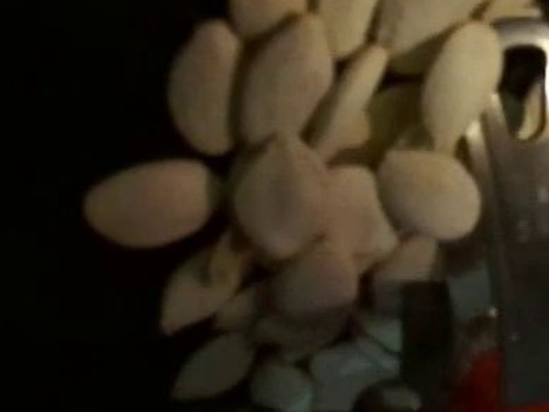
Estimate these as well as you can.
Operator: From the viewpoint of this shot, is the metal strip at (531,225) under 7 cm away? Return a boolean.
Robot: false
Operator: From the viewpoint of this shot, is the surface at (179,388) under 9 cm away? Return a boolean.
Robot: false
Operator: From the viewpoint of this shot, is the surface at (542,407) under 30 cm away? Return a boolean.
Robot: true
Operator: From the viewpoint of this shot, is the surface at (316,71) under 8 cm away? Return a boolean.
Robot: false
Operator: From the viewpoint of this shot, is the surface at (423,10) under 20 cm away? Return a boolean.
Robot: true
Operator: From the viewpoint of this shot, is the surface at (334,2) under 9.7 cm away? Return a boolean.
Robot: false
Operator: Between the metal strip at (531,225) and the surface at (423,10), how far is it, in cm?
Robot: 4.3 cm
Operator: Checking: how far is the surface at (504,204) from my camera right now, in cm?
Robot: 15.9 cm
